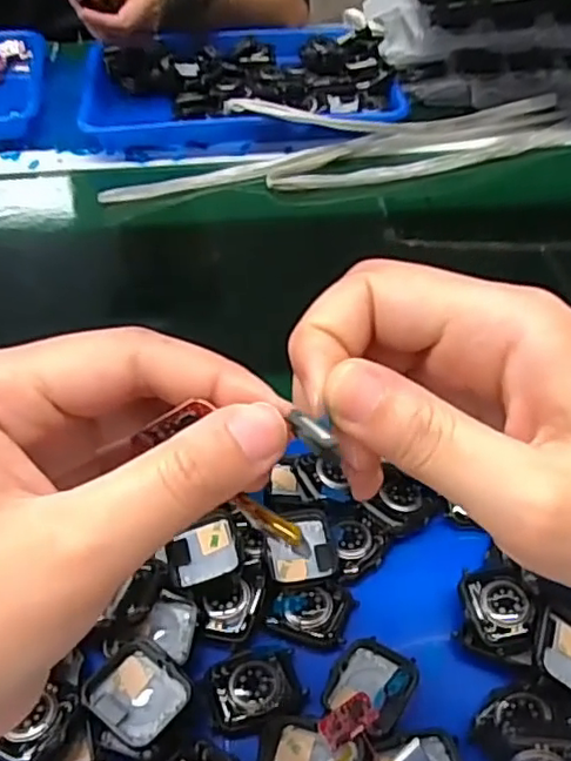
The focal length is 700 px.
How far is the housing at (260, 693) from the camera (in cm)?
33.0
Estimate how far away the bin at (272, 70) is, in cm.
75.3
